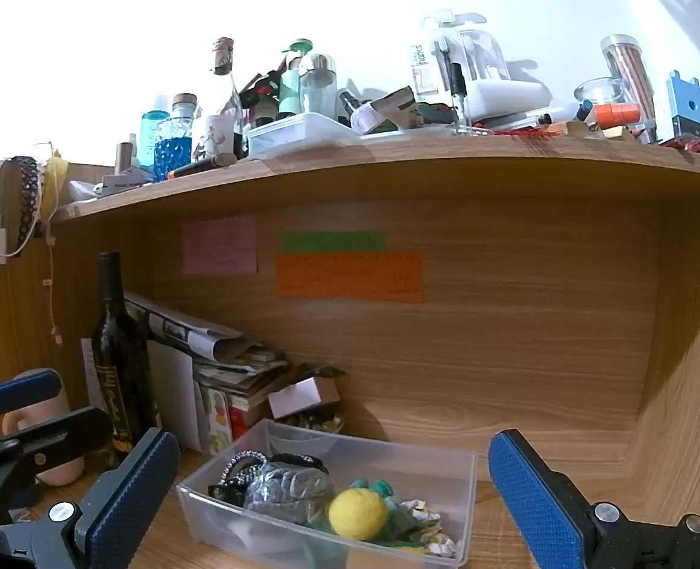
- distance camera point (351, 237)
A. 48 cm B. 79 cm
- A
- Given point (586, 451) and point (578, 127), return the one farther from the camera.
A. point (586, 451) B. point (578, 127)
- A
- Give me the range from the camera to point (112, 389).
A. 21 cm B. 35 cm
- B
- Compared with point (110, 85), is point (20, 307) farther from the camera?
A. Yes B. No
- B
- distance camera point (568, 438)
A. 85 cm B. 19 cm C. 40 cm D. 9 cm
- C
